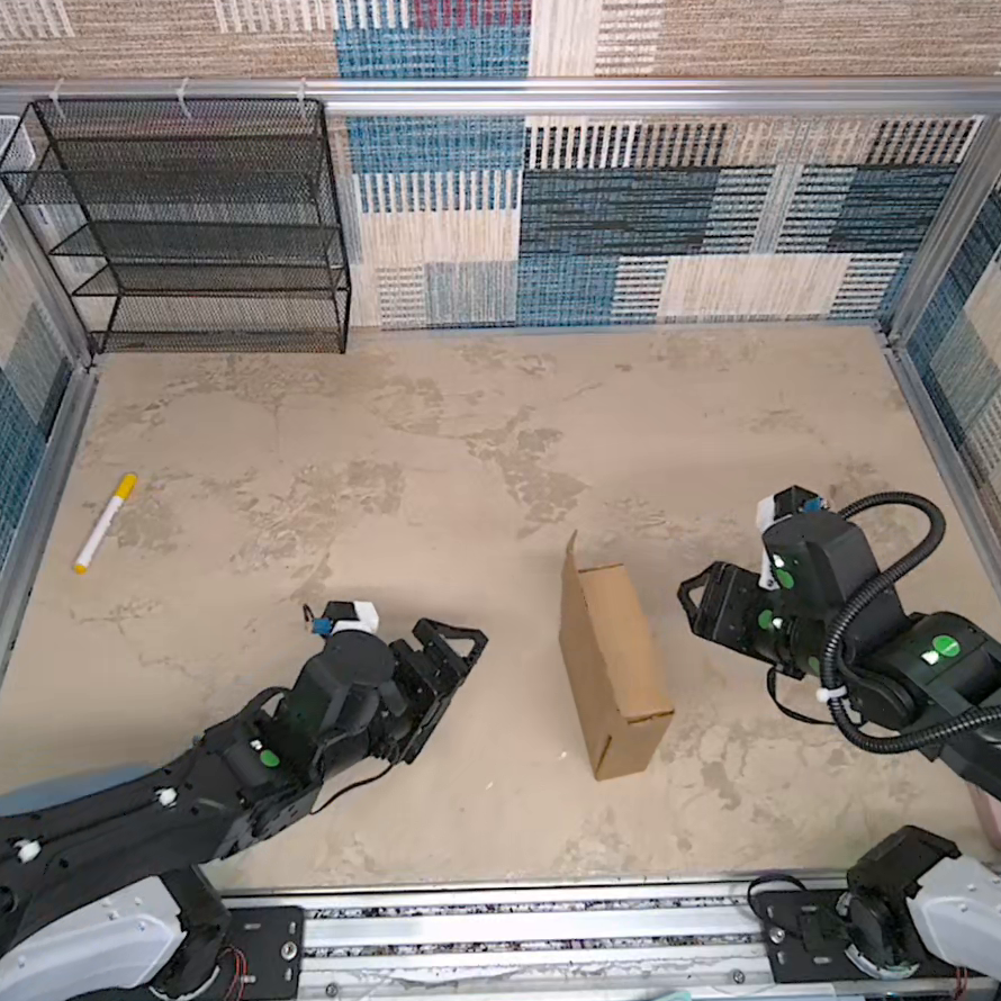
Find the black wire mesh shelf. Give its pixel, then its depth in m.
(178, 224), 1.126 m
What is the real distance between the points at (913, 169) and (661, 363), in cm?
40.0
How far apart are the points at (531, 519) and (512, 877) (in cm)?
39.2
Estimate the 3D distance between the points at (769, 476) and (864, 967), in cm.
53.9
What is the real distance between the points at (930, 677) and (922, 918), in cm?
23.7
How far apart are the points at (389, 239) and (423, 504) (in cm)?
36.9
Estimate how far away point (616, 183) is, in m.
1.112
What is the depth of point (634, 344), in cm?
124.1
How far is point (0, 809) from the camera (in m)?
0.803
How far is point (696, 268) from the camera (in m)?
1.225
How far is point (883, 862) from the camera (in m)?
0.680
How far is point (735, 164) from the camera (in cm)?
109.4
